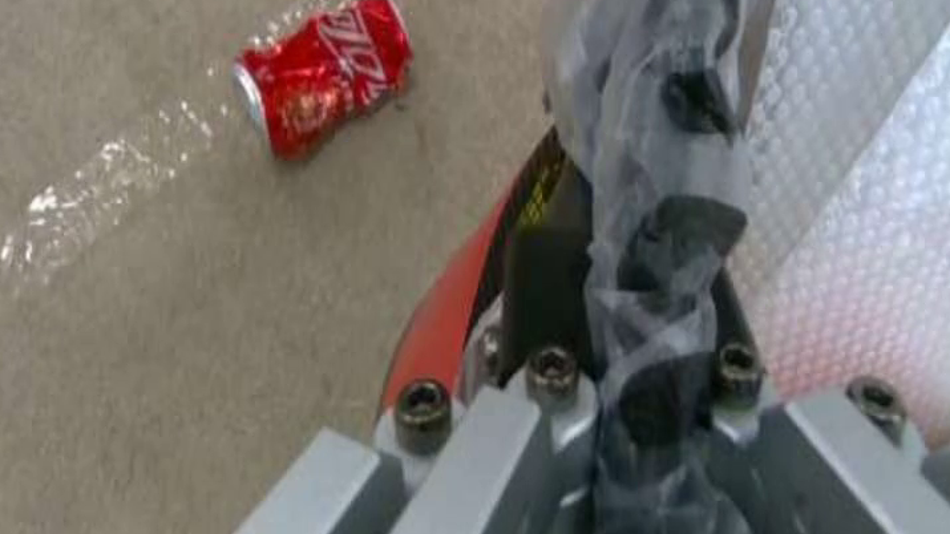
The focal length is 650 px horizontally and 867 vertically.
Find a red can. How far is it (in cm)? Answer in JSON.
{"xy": [322, 71], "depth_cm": 48.1}
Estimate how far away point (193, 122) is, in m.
0.479
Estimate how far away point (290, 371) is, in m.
0.447
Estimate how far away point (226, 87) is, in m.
0.494
